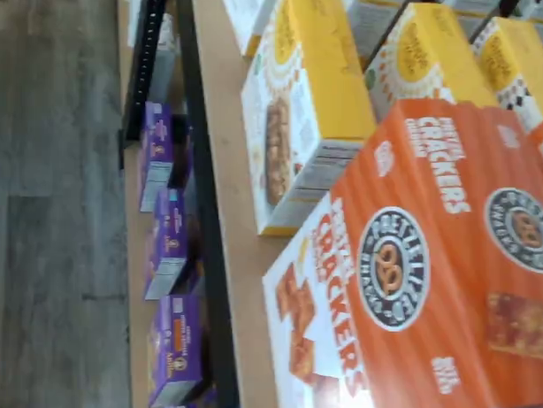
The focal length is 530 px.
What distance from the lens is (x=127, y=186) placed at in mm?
1183

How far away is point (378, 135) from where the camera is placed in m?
0.26

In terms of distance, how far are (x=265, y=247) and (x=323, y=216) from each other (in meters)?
0.12

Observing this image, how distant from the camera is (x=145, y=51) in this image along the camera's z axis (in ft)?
3.32

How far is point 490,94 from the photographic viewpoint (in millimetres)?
406

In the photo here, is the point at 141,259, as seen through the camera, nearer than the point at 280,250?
No

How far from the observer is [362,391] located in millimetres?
262

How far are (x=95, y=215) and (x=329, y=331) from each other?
989 mm

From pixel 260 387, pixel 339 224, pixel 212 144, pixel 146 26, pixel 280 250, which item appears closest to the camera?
pixel 339 224

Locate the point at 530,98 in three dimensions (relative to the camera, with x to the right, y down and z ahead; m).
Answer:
(0.211, -0.086, 0.437)

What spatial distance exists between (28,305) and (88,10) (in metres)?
0.88

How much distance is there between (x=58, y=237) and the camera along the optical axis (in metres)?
1.14

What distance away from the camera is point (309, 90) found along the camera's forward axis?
350 mm

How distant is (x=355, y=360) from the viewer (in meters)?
0.27

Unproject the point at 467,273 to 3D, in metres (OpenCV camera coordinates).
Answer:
(0.076, 0.027, 0.206)

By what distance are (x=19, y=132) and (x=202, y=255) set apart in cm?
94.5

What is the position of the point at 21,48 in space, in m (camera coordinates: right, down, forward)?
(-0.630, -0.392, 1.376)

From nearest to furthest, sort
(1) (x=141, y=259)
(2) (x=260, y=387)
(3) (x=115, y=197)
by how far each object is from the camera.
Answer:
(2) (x=260, y=387), (1) (x=141, y=259), (3) (x=115, y=197)

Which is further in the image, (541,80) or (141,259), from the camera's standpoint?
(141,259)

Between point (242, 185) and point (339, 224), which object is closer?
point (339, 224)

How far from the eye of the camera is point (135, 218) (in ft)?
3.76

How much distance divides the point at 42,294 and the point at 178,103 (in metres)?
0.49

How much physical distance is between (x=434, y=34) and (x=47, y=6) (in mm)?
1343
